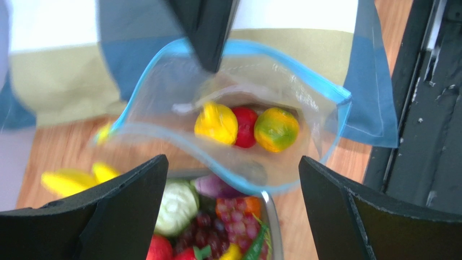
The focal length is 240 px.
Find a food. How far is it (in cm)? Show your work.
Position in the image: (276, 129)
Edges: (256, 120), (295, 140)
Size in pixels = √((295 - 256)² + (140 - 120)²) = 44 px
Actual size ≈ 6.1 cm
Distance = focal length × actual size / size in pixels = 240 × 6.1 / 44 = 33.3 cm
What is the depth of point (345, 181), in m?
0.101
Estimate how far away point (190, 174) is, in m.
0.388
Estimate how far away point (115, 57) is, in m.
0.347
